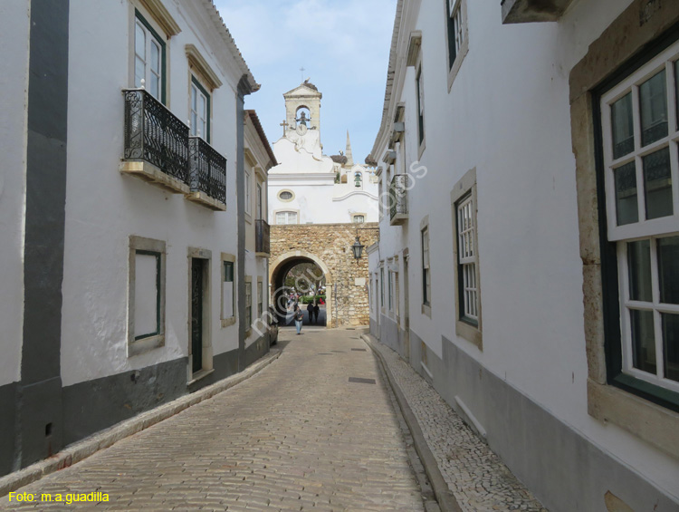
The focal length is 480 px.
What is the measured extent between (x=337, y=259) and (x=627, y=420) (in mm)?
23411

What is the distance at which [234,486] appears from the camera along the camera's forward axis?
384cm

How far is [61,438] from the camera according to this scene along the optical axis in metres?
4.56

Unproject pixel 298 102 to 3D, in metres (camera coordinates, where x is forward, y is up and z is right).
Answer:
(40.97, 13.02, -3.50)

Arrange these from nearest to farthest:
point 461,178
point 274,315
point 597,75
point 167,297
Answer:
point 597,75 → point 461,178 → point 167,297 → point 274,315

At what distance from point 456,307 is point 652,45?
4.35m

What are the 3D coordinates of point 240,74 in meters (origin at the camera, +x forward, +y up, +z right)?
(10.70, 4.02, -2.20)

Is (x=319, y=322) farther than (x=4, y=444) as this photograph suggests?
Yes

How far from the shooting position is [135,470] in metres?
4.28

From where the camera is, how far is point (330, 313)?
84.6 ft

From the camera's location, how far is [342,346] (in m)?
17.2

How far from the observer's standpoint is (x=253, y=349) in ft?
41.3

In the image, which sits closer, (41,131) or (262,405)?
(41,131)

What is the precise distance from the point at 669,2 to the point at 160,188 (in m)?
6.11

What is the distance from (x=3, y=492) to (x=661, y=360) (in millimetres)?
4479

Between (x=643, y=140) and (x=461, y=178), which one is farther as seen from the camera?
(x=461, y=178)

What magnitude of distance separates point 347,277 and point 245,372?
15.6 m

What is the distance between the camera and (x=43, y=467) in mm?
4105

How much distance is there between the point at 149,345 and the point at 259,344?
23.8 feet

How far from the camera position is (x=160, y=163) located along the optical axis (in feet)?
20.7

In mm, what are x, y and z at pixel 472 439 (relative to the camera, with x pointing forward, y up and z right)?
(5008, -1902, 1379)

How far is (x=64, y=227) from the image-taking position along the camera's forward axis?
15.5ft

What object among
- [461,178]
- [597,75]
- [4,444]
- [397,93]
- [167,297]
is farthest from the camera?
[397,93]
